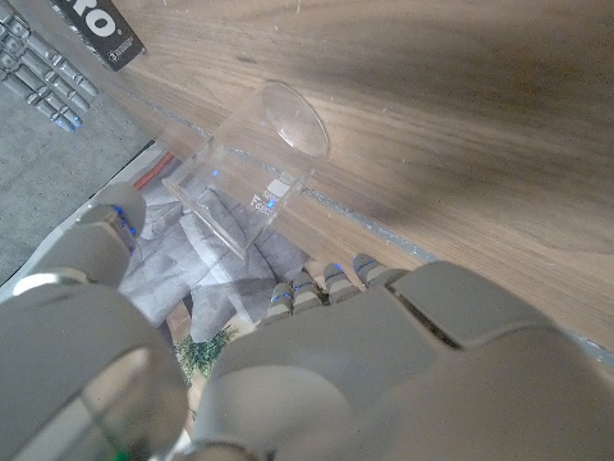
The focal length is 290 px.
Pixel (120, 27) is at a depth of 0.297 m.
In this image, pixel (335, 74) is behind pixel (518, 67) by roughly 0.057 m.
Of the two, pixel (321, 217) and pixel (175, 281), the farther is pixel (175, 281).
The estimated depth of pixel (46, 182) from the camera is 0.844 m.
